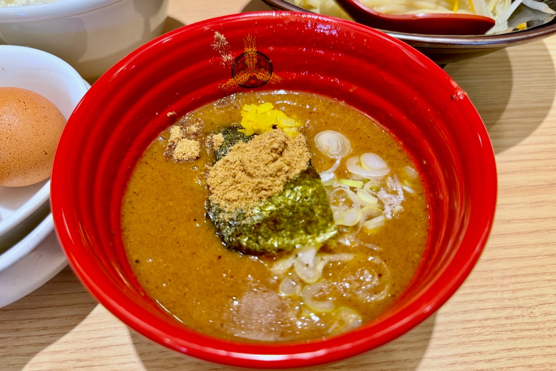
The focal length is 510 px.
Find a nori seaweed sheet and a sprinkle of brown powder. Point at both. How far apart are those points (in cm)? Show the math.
Nori seaweed sheet: pixel (275, 213), depth ~ 18.6 cm
Sprinkle of brown powder: pixel (256, 169), depth ~ 19.0 cm
Difference across the image ~ 1.8 cm
Depth difference = 19.0 - 18.6 = 0.4 cm
Total distance = sqrt(difference across the image**2 + depth difference**2) = sqrt(1.8**2 + 0.4**2) = 1.8 cm
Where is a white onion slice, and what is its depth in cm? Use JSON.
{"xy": [364, 172], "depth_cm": 20.0}
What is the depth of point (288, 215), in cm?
18.6
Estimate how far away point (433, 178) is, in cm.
19.4
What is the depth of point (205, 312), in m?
0.17
